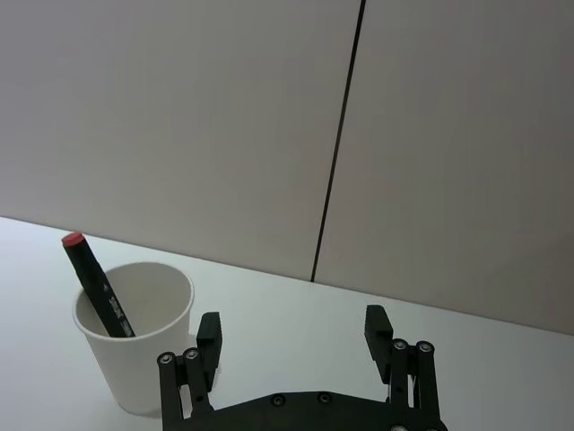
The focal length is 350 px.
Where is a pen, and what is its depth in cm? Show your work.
Location: (93, 283)
Endpoints: (85, 293), (107, 282)
Size in the image = √((107 − 85)² + (293 − 282)²) = 25 px
Real size ≈ 1.8 cm
Depth = focal length × real size / size in the image = 350 × 1.8 / 25 = 25.2 cm
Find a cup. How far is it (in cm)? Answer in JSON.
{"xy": [147, 359], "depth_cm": 26.0}
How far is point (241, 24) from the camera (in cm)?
33.8
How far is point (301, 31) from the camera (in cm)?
33.1
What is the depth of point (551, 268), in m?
0.402
